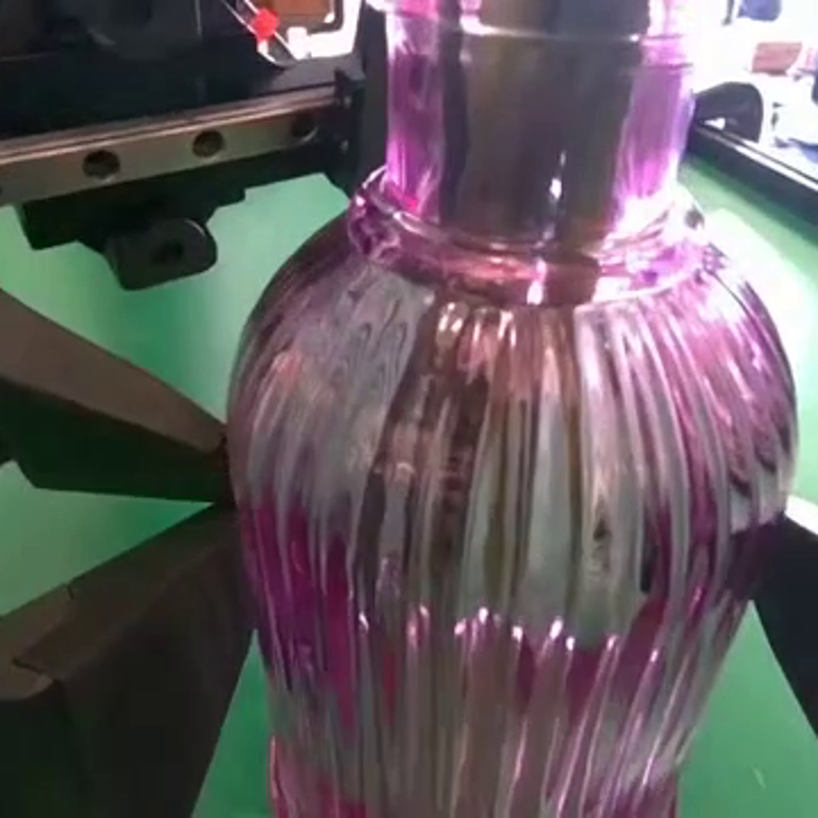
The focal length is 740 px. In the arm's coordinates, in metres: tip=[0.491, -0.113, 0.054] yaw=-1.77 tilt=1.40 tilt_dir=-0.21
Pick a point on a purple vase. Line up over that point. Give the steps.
Purple vase: at (514, 394)
Spot straight below the gripper: (490, 754)
Gap right in the picture: about -0.006 m, ignoring height (the point only appears right of the landing spot because of the viewpoint)
Gap up in the picture: about -0.024 m, ignoring height (the point only appears above the landing spot because of the viewpoint)
Picture right, in the arm's axes = (cos(yaw), sin(yaw)) = (cos(-1.77), sin(-1.77)) = (-0.198, -0.980)
Picture up, in the arm's axes = (-sin(yaw), cos(yaw)) = (0.980, -0.198)
Move = gap right * picture right + gap up * picture up = -0.006 * (-0.198, -0.980) + (-0.024) * (0.980, -0.198) = (-0.022, 0.011) m
New position = tip + move = (0.491, -0.113) + (-0.022, 0.011) = (0.469, -0.102) m
Distance to move = sqrt((-0.022)^2 + 0.011^2) = 0.025 m
Lined up before moving (within 0.02 m)? 0.025 >= 0.02, so no
